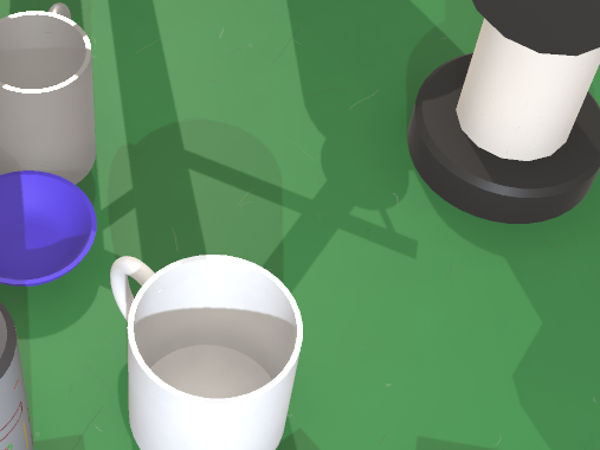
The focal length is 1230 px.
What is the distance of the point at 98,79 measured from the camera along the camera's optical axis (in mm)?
830

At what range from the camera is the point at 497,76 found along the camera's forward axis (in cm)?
73.5

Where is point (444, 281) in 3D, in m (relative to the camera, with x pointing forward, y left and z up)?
(0.760, -0.089, -0.035)

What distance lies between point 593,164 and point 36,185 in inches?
13.73

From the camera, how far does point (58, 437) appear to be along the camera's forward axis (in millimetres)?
669

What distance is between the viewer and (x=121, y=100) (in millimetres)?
822

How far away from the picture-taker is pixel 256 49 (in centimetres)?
86.3

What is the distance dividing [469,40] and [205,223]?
254 mm

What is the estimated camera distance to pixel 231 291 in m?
0.665

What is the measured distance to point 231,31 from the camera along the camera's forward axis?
34.29 inches

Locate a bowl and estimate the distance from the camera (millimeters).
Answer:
(25, 227), 746 millimeters

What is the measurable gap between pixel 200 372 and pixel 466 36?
34.2 centimetres

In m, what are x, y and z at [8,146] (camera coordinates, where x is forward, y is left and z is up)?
(0.736, 0.176, 0.048)

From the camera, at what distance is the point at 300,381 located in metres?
0.707

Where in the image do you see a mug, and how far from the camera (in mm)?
(207, 353), 707 mm
